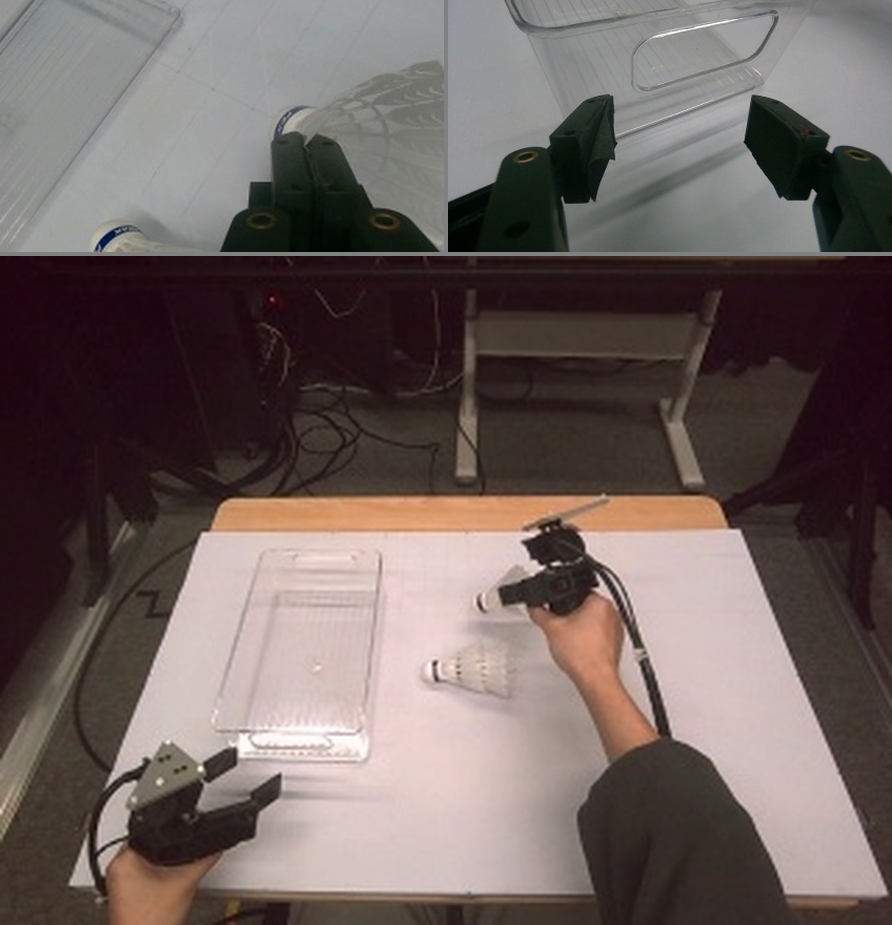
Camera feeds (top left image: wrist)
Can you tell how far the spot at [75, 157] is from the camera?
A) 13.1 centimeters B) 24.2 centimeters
B
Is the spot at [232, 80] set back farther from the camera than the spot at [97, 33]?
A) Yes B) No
B
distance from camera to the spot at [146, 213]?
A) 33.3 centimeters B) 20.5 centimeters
B
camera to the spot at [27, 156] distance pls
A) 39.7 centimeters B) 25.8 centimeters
B
